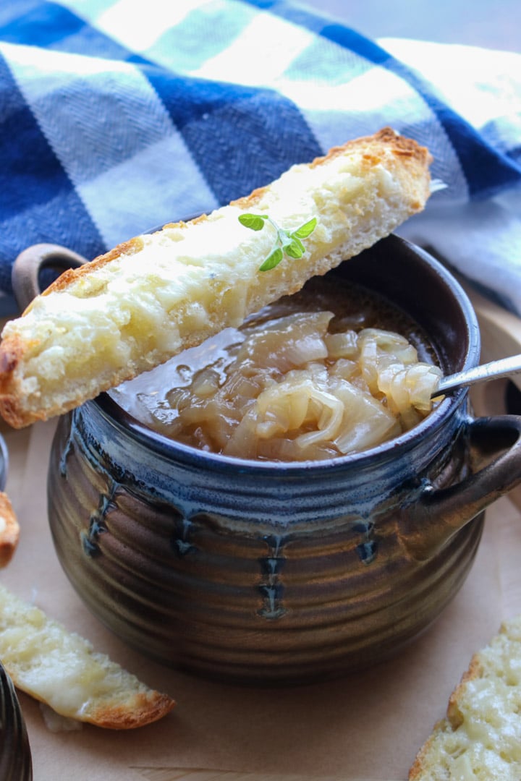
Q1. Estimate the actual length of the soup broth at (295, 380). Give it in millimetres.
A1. 94 millimetres

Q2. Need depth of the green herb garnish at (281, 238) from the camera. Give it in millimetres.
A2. 382 millimetres

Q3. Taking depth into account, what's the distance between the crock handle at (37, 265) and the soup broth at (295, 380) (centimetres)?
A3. 9.2 centimetres

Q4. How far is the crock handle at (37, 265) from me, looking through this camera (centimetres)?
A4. 41.3 centimetres

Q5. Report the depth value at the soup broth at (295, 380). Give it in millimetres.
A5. 385 millimetres

